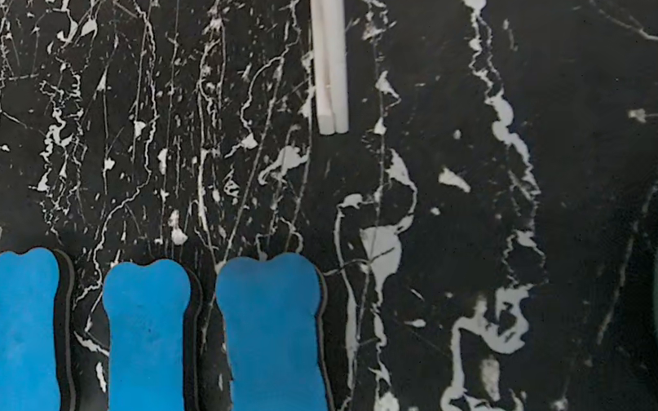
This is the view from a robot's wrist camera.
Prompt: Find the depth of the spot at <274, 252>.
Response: 230 mm.

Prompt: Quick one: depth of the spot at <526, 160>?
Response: 233 mm.

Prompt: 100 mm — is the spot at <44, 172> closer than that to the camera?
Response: No.

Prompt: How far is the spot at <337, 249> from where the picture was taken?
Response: 229 mm.

